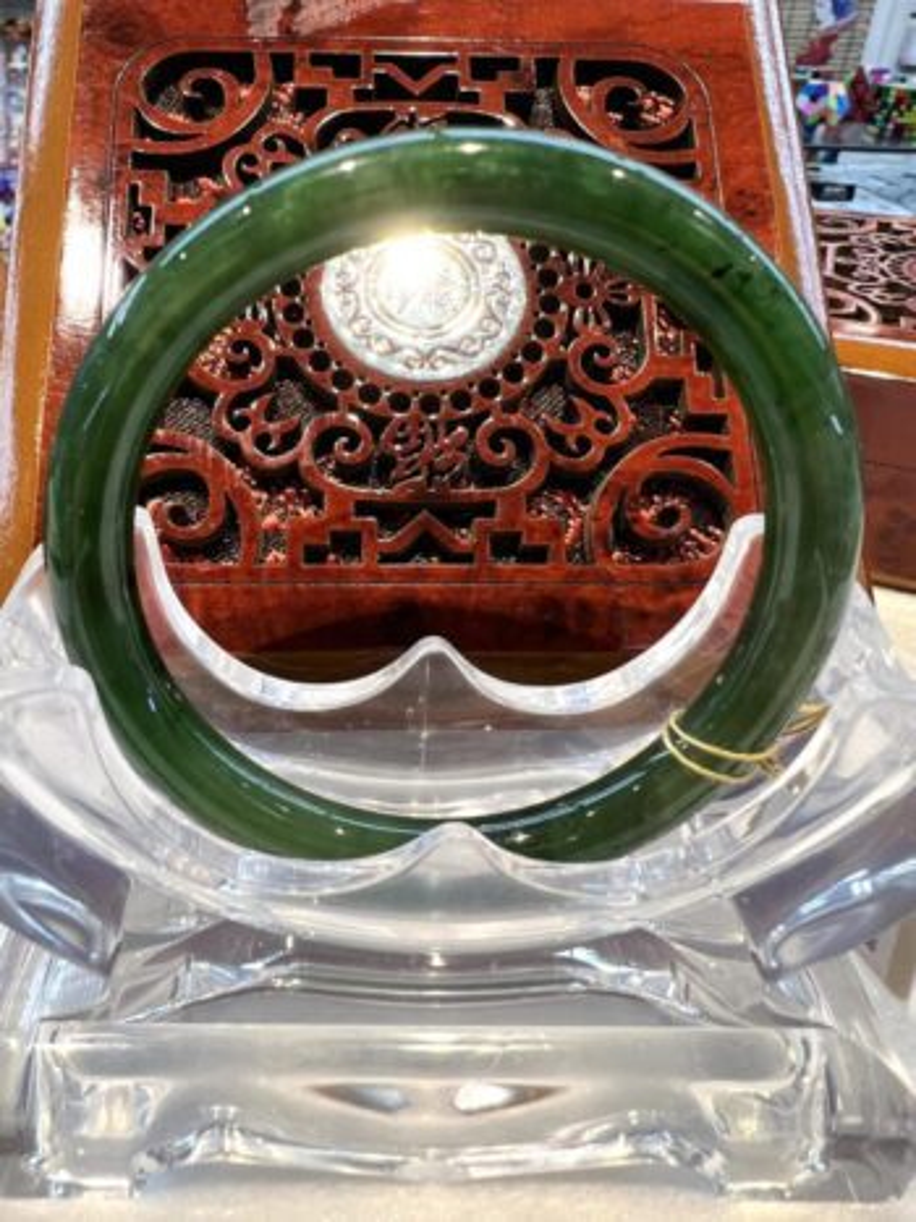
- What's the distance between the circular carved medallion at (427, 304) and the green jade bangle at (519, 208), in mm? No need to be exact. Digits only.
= 65
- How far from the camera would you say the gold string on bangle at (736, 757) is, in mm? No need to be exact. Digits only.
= 188
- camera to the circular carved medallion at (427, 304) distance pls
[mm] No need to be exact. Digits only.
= 241
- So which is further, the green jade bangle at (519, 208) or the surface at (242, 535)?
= surface at (242, 535)
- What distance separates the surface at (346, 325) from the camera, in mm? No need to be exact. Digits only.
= 241
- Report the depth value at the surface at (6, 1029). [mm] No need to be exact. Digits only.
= 187
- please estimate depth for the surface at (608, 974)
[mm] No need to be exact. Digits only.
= 191
